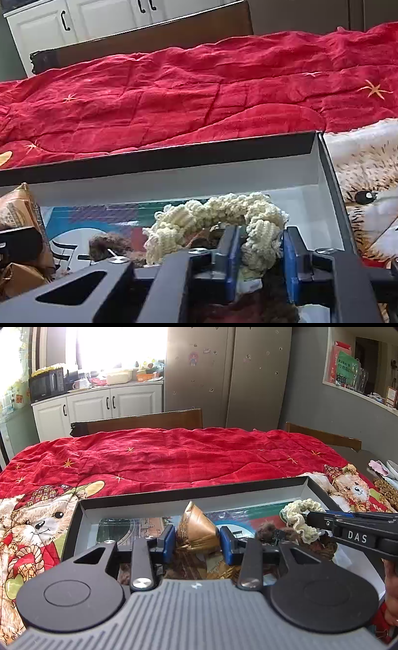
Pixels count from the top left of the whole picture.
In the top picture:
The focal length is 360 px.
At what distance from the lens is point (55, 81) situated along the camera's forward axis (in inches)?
19.72

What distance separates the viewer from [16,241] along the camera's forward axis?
0.572 feet

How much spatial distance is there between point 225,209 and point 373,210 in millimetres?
97

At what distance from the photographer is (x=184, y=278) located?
0.082m

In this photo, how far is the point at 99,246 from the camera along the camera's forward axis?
0.590 ft

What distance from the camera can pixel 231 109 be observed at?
327 millimetres

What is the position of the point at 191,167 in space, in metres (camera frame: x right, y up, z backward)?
(-0.005, -0.004, -0.230)

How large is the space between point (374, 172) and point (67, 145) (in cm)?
27.9

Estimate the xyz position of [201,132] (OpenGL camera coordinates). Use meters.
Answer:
(0.002, 0.024, -0.304)

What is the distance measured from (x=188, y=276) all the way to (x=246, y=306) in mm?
58

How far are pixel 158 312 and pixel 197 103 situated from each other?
0.283m

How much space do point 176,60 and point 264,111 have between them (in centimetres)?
17.8

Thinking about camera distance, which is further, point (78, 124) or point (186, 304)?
point (78, 124)

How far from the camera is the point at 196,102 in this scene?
34.0 cm

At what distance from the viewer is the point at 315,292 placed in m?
0.086

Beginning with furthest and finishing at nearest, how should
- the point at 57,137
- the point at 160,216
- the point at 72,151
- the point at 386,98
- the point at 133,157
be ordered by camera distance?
the point at 57,137, the point at 72,151, the point at 386,98, the point at 133,157, the point at 160,216

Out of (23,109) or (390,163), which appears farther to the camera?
(23,109)

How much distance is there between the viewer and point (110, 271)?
0.276 feet

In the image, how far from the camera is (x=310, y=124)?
27.7 cm

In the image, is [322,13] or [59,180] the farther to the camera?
[322,13]

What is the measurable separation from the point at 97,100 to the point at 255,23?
966mm

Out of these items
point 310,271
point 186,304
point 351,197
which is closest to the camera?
point 186,304

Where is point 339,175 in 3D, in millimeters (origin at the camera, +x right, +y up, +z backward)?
(91, -10, -223)
